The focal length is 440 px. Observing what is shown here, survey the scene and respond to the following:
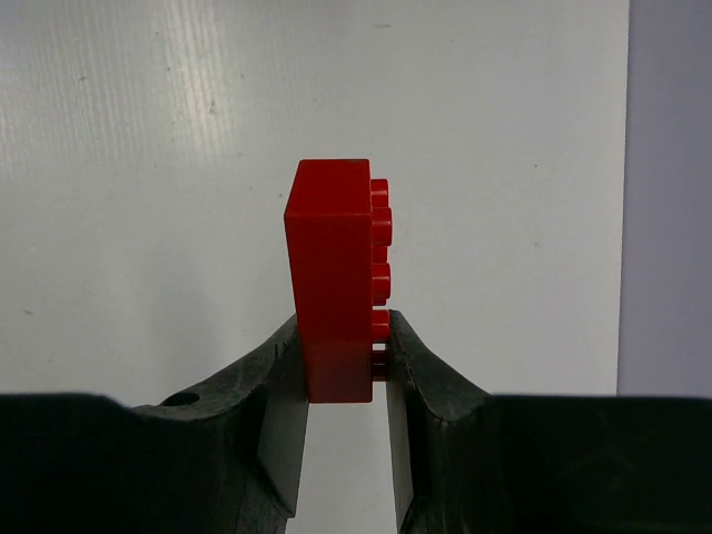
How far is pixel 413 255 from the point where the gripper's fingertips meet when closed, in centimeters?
24.9

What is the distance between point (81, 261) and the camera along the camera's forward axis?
27.9 centimetres

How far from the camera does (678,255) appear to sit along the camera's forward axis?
47.5cm

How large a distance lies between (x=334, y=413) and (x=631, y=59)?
496 millimetres

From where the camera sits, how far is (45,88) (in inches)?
10.18

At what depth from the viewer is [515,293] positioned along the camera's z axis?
45.6cm

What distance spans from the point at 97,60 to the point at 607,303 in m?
0.559

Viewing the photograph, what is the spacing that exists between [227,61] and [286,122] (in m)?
0.056

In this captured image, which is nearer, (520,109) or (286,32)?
(286,32)

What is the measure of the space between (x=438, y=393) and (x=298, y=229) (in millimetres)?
45

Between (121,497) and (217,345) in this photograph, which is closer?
(121,497)

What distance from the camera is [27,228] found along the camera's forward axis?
0.264 meters

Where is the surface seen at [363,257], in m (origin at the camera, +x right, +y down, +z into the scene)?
(0.000, -0.002, 0.099)

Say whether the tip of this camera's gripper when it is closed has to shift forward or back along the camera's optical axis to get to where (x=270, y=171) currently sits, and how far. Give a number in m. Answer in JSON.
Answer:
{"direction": "forward", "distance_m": 0.176}

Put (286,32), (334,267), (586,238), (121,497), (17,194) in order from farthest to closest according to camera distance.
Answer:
(586,238) → (286,32) → (17,194) → (334,267) → (121,497)

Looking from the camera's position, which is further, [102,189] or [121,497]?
[102,189]

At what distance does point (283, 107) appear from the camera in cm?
32.3

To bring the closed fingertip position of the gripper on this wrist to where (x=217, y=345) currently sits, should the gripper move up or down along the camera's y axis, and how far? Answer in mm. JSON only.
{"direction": "down", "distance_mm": 42}

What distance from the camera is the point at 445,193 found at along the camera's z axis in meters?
0.399

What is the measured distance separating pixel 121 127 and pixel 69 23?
0.207 ft

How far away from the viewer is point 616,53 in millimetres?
476

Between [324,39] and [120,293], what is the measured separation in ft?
0.772

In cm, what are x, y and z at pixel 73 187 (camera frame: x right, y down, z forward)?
(-18.2, -4.8, 27.2)

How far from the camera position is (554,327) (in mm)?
491

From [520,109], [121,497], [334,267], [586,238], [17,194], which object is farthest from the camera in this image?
[586,238]

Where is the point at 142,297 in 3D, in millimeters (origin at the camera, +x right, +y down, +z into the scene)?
(-152, 23, 298)

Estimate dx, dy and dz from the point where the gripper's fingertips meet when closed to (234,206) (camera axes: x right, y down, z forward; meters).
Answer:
(-0.089, -0.061, 0.168)
